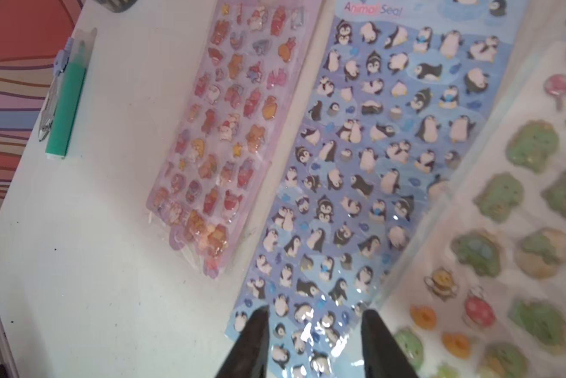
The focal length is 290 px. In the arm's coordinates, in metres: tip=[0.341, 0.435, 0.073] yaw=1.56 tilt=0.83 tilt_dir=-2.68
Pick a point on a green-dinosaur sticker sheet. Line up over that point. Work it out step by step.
Green-dinosaur sticker sheet: pixel (560, 307)
Where the gripper would land: (367, 297)
Offset right in the image ≈ 0.077 m
Offset up in the image ≈ 0.003 m
Image right, in the arm's axes = (cos(yaw), sin(yaw)) = (cos(1.56), sin(1.56)) = (0.011, 1.000)
Image up, in the arm's axes = (-sin(yaw), cos(yaw)) = (-1.000, 0.011)
Move = offset right × image right + offset up × image up = 0.077 × (0.011, 1.000) + 0.003 × (-1.000, 0.011) = (-0.002, 0.077) m
Target = tip + move = (0.341, 0.435) + (-0.002, 0.077) = (0.339, 0.512) m
Distance to move = √((-0.002)² + 0.077²) = 0.077 m
Lined up before moving (within 0.02 m)? 0.077 ≥ 0.02, so no
